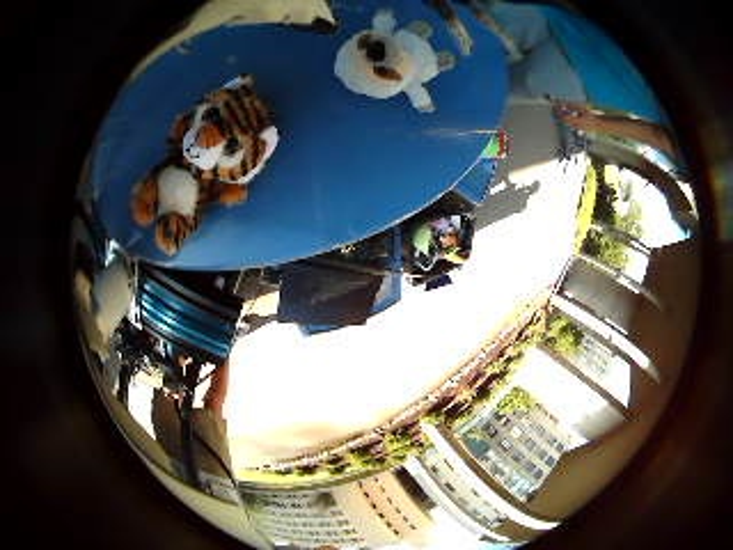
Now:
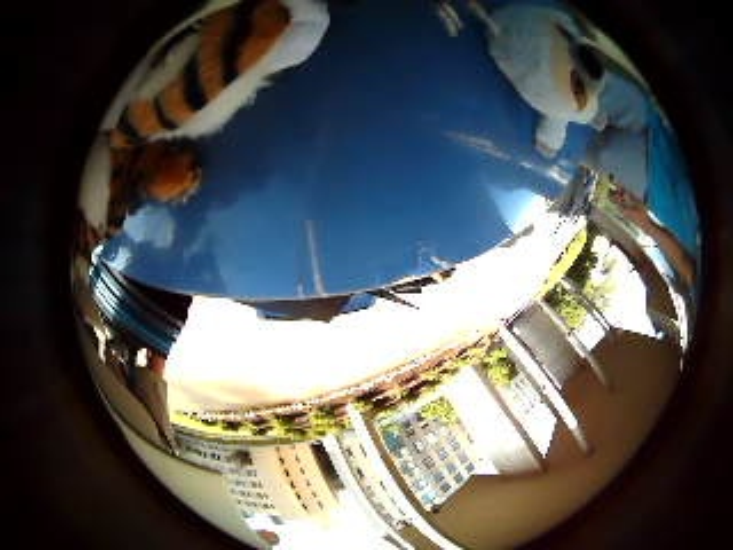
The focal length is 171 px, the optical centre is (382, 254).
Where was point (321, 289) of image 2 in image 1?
[319, 245]
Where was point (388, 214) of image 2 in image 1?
[337, 191]
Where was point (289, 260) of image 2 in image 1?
[297, 228]
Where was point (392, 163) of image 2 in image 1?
[327, 167]
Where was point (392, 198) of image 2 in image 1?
[335, 182]
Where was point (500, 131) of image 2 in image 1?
[383, 121]
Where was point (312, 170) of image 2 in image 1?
[294, 183]
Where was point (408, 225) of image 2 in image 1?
[352, 194]
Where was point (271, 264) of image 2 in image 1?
[288, 233]
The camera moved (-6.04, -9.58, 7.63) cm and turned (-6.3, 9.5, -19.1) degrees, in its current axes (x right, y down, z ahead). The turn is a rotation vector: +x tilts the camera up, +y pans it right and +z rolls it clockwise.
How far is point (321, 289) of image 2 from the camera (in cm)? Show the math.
In image 1: (319, 245)
Lens distortion: small
Without the rotation = (319, 245) rotated by (6.3, -9.5, 19.1) degrees = (294, 198)
Parallax in y = 198 - 289 = -91 px
Pixels from centre = 198 - 254 = -56 px
Depth = (focal length · move down - pixels from centre · move ahead) / parallax = (171 · (-9.58) - (-56) · 7.63) / (-91) = (-1638.18 - (-427.28)) / (-91) = -1210.9 / (-91) = 13.3 cm
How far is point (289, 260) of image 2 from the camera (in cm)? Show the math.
In image 1: (297, 228)
Lens distortion: small
Without the rotation = (297, 228) rotated by (6.3, -9.5, 19.1) degrees = (274, 169)
Parallax in y = 169 - 260 = -91 px
Pixels from centre = 169 - 254 = -85 px
Depth = (focal length · move down - pixels from centre · move ahead) / parallax = (171 · (-9.58) - (-85) · 7.63) / (-91) = (-1638.18 - (-648.55)) / (-91) = -989.63 / (-91) = 10.9 cm
